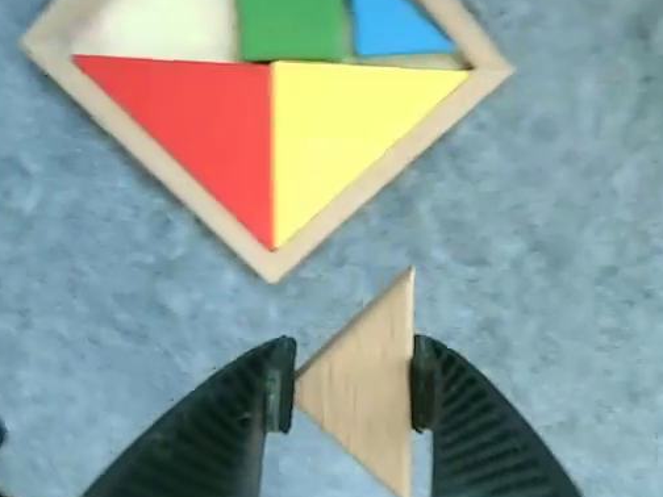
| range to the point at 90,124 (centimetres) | 22.3 |
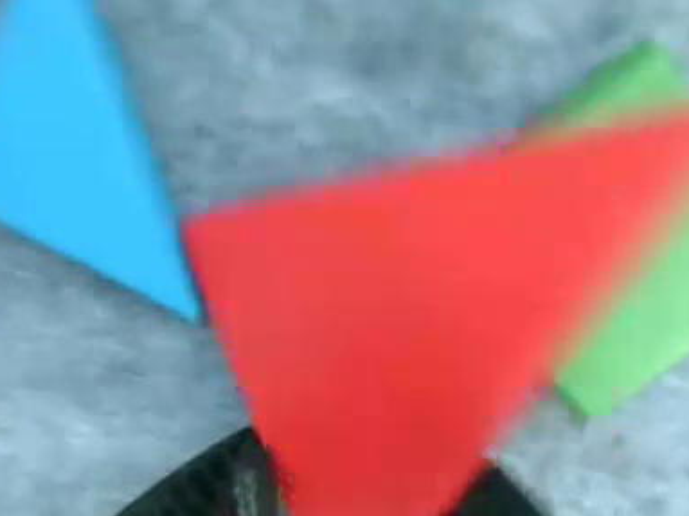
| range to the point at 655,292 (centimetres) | 9.9 |
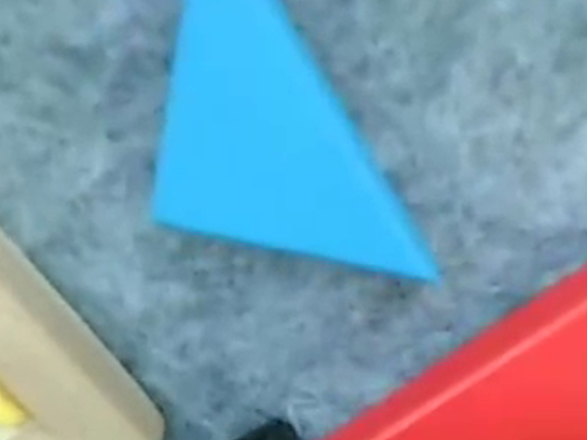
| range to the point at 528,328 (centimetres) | 9.8 |
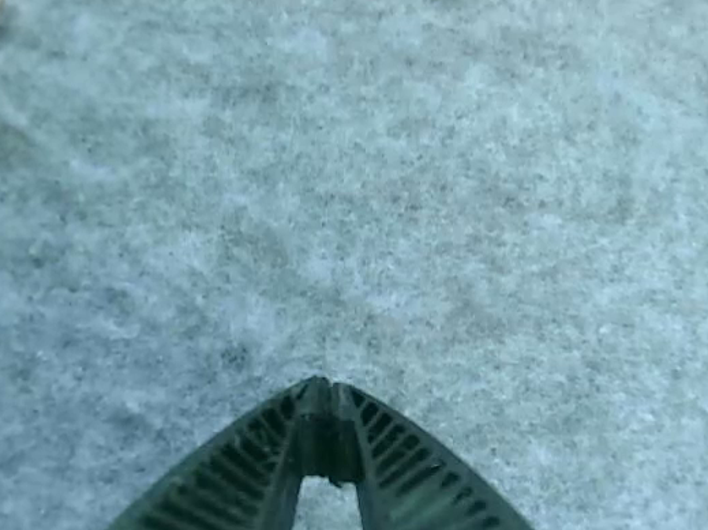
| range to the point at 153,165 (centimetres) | 15.3 |
